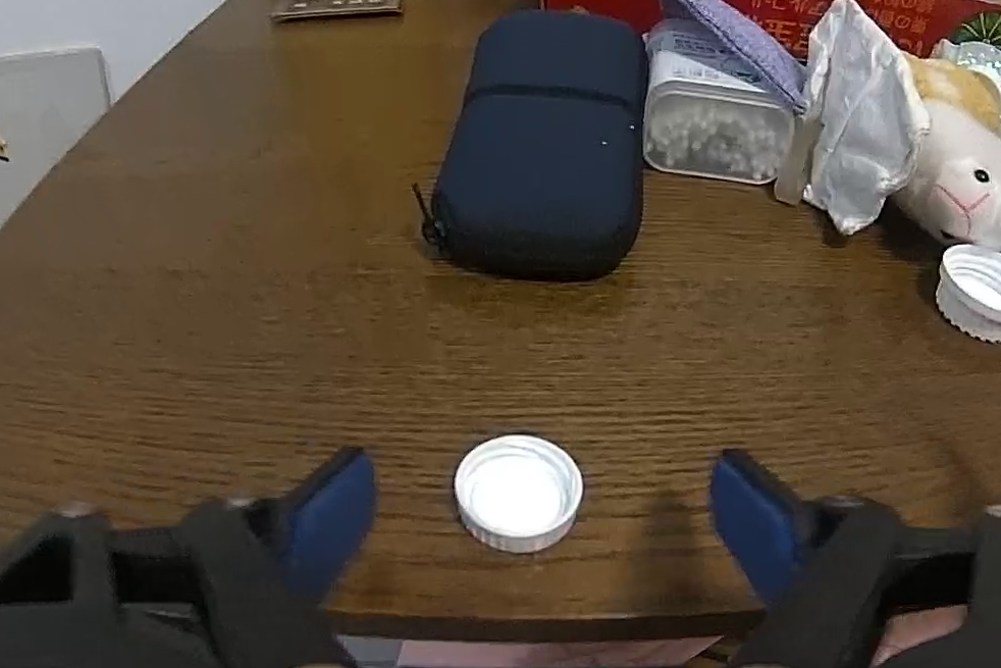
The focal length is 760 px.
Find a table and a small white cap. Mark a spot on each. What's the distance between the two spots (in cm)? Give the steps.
Table: pixel (157, 281), depth ~ 23.9 cm
Small white cap: pixel (520, 492), depth ~ 17.4 cm
Difference in the image plane ~ 13.8 cm
Depth difference = 23.9 - 17.4 = 6.5 cm
Distance = sqrt(difference in the image plane**2 + depth difference**2) = sqrt(13.8**2 + 6.5**2) = 15.3 cm
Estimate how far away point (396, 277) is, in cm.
25.0
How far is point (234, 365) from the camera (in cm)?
21.2
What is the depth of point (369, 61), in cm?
40.5
